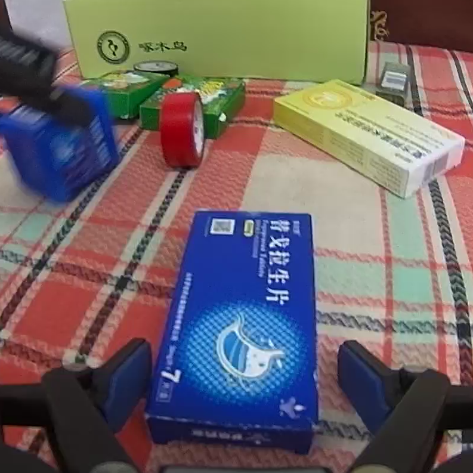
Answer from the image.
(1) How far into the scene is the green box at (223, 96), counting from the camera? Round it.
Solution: 31 centimetres
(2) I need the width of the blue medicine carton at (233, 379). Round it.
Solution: 5 centimetres
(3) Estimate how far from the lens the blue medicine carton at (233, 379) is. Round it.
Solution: 14 centimetres
